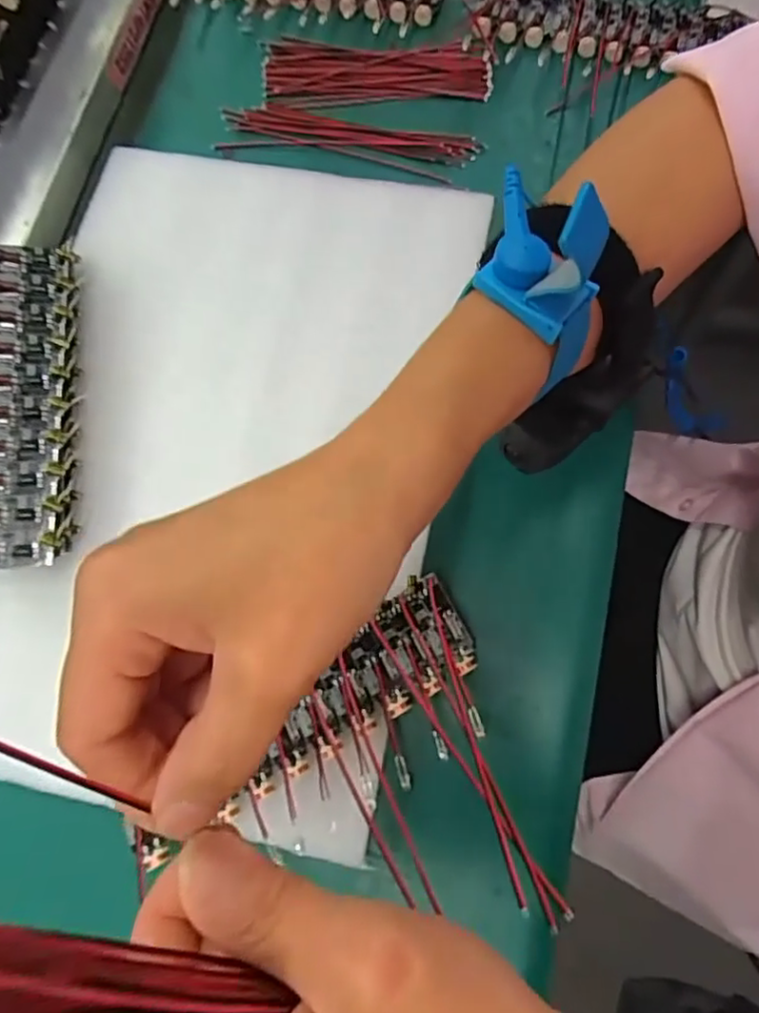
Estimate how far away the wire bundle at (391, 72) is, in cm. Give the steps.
Endpoints: (262, 70), (492, 76)
Real size: about 13.4 cm
Size in pixels = sqrt((492 - 262)^2 + (76 - 70)^2) = 230 px
Focal length: about 620 px
Depth = focal length * real size / size in pixels = 620 * 13.4 / 230 = 36.1 cm
